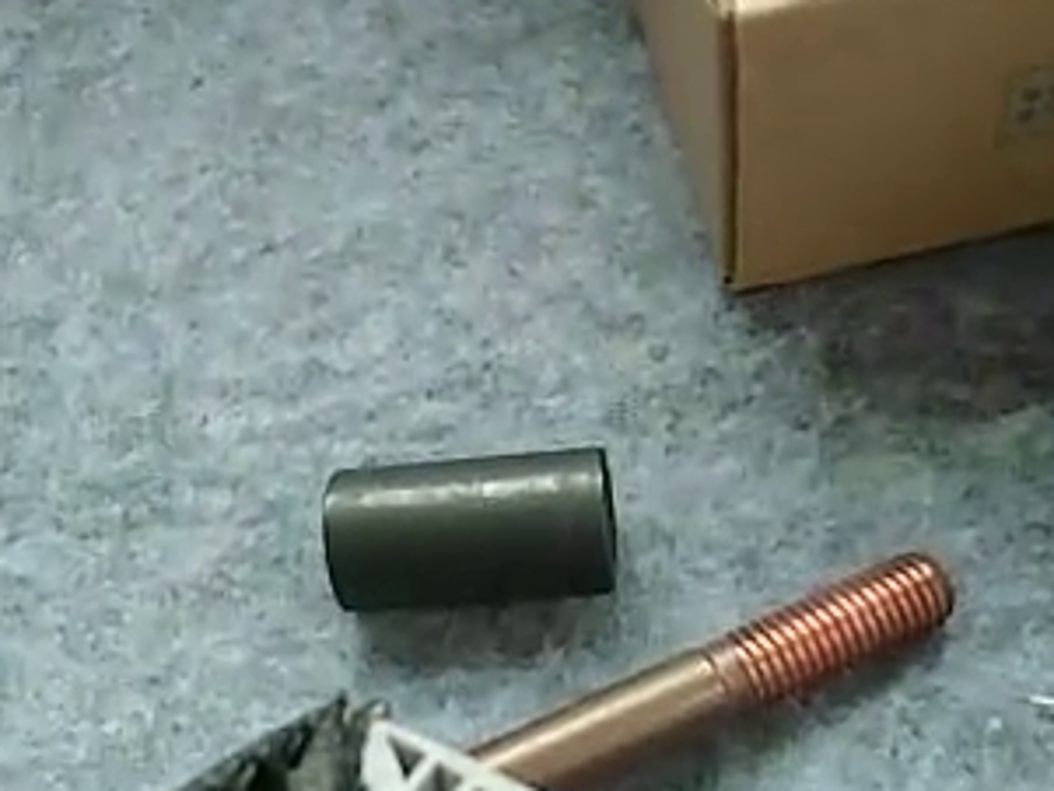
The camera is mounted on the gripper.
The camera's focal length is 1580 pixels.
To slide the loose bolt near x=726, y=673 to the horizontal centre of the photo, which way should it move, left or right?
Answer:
Left
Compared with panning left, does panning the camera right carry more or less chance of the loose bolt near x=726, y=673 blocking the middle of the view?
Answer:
More
